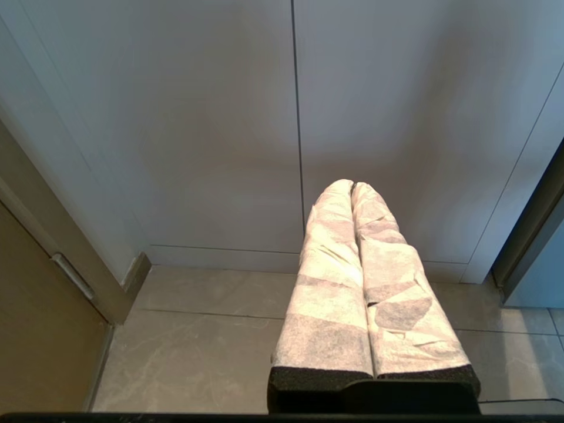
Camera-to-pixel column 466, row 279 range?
roughly 111.5 centimeters
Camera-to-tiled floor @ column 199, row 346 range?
roughly 105.1 centimeters
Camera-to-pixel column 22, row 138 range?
roughly 72.1 centimeters
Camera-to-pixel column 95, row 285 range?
roughly 94.5 centimeters
